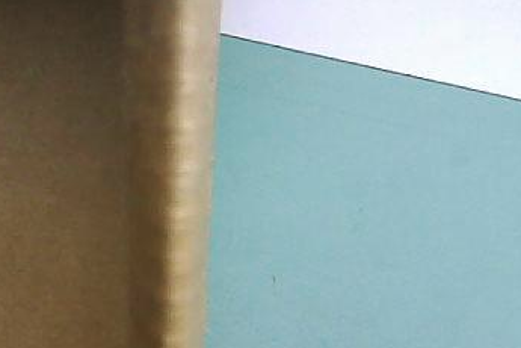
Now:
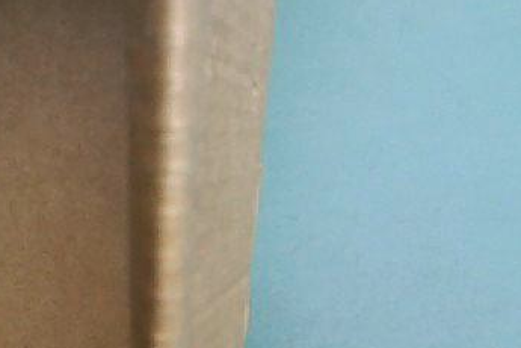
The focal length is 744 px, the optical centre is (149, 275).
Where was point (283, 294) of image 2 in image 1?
hidden
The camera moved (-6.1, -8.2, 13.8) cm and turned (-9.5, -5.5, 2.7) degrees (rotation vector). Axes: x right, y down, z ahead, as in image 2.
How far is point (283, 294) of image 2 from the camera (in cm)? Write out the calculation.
Same point in image 1: hidden, so can't triangulate
Estimated depth ≈ 38.6 cm
